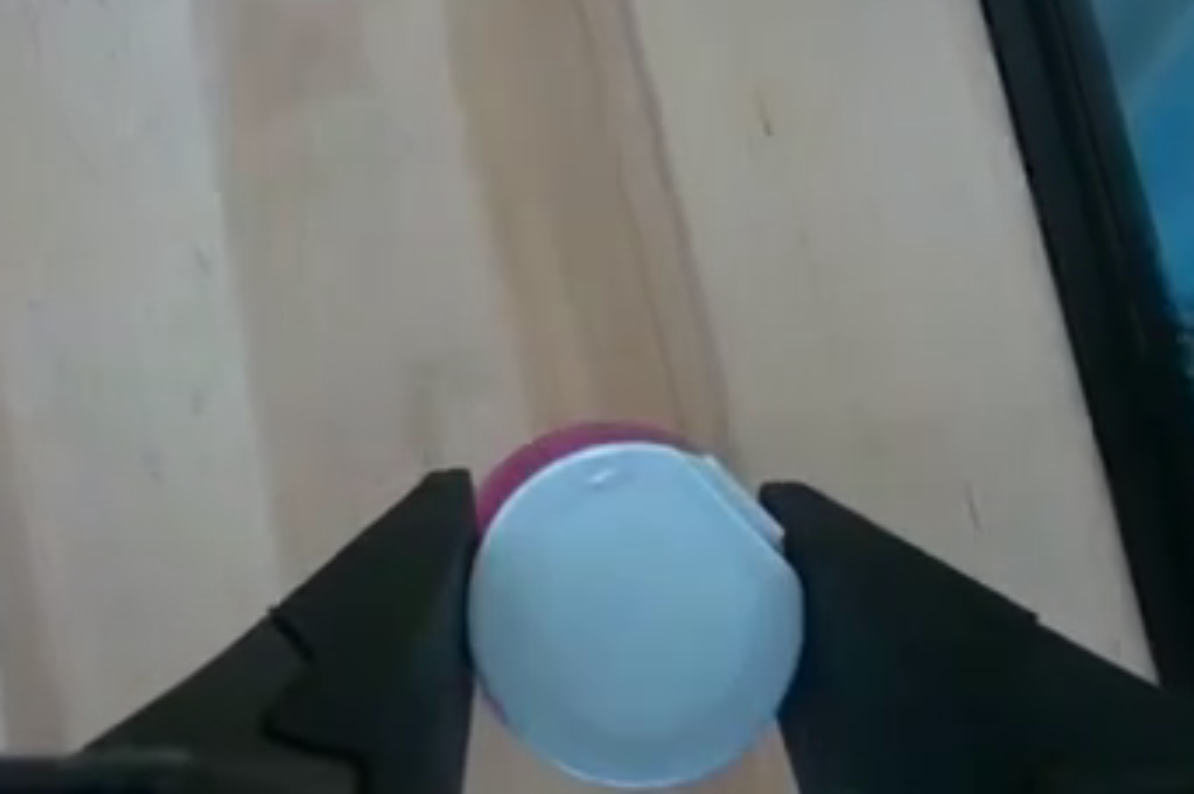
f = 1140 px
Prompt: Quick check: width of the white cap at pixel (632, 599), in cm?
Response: About 2.6 cm.

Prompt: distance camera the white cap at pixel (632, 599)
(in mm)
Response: About 89 mm.

